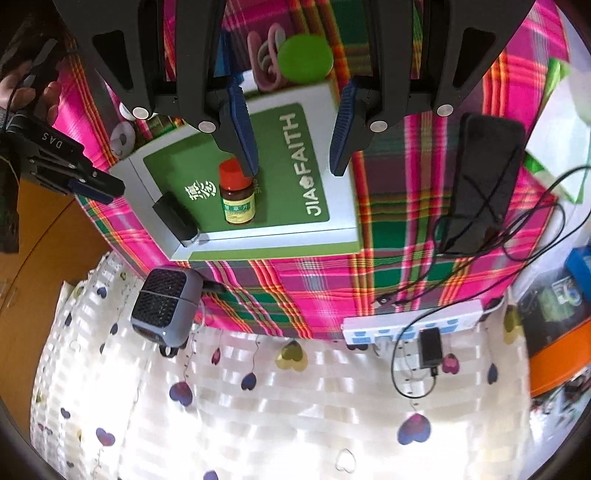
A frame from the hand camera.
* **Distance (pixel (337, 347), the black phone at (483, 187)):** 0.407 metres
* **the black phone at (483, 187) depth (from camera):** 0.156 metres
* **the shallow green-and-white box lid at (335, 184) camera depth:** 0.194 metres
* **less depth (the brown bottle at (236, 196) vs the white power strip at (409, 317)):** The brown bottle
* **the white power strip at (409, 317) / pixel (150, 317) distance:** 0.403 metres
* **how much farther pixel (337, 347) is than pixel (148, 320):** 0.167 metres
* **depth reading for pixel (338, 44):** 0.117 metres
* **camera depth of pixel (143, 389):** 0.353 metres
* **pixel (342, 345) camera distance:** 0.429 metres
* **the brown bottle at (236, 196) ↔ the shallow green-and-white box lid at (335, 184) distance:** 0.085 metres
